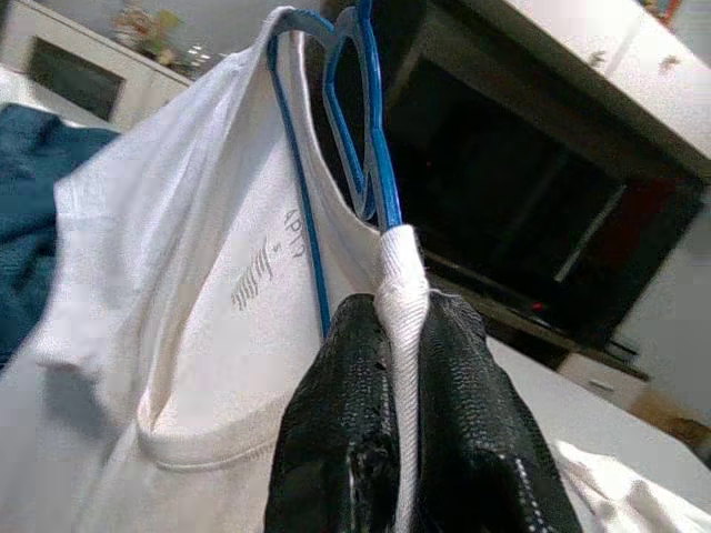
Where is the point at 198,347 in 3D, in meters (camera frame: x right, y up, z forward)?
(-0.070, -0.038, 0.200)

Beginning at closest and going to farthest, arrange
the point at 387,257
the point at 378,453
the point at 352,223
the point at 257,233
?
the point at 378,453 < the point at 387,257 < the point at 352,223 < the point at 257,233

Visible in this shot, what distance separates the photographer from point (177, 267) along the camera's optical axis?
0.756 ft

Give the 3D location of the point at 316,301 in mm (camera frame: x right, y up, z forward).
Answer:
(-13, -13, 151)

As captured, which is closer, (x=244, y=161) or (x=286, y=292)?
(x=286, y=292)

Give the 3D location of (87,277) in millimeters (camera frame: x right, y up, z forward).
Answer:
(-160, -9, 267)

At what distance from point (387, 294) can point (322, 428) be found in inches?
1.08

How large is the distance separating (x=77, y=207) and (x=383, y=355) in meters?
0.29

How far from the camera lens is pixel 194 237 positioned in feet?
0.74

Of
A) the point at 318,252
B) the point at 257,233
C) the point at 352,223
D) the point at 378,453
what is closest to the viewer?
the point at 378,453

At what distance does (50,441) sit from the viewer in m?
0.28

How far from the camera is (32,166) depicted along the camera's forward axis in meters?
0.45

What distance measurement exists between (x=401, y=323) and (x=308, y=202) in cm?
10.3

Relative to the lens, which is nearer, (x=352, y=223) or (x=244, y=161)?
(x=352, y=223)

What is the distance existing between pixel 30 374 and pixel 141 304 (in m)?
0.10

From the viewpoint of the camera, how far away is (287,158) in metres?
0.20

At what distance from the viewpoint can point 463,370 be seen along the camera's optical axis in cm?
6.6

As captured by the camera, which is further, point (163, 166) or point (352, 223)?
point (163, 166)

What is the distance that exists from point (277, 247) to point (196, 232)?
0.211 feet

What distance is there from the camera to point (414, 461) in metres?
0.07

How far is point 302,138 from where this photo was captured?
0.18m

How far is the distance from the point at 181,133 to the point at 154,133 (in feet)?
0.08

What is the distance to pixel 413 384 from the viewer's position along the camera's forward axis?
72 millimetres
